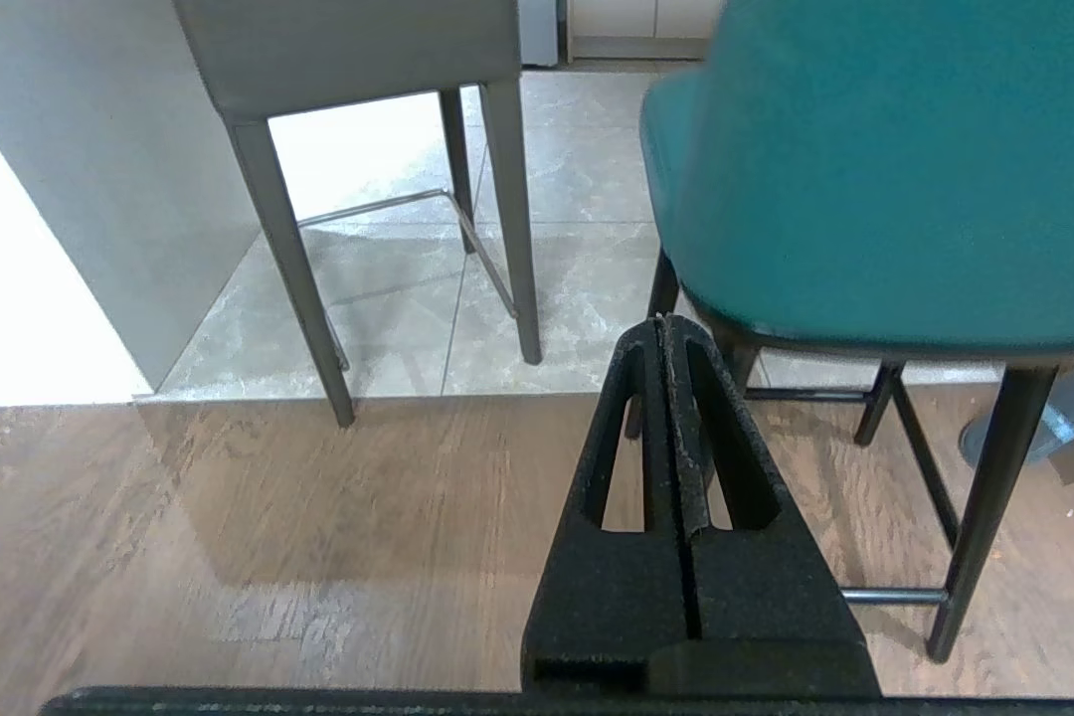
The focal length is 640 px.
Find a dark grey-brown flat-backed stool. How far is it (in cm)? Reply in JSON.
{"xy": [295, 56], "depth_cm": 73.3}
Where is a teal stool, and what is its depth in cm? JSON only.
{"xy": [946, 170], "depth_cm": 33.8}
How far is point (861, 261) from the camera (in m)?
0.39
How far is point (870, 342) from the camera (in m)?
0.45
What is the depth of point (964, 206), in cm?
35.5
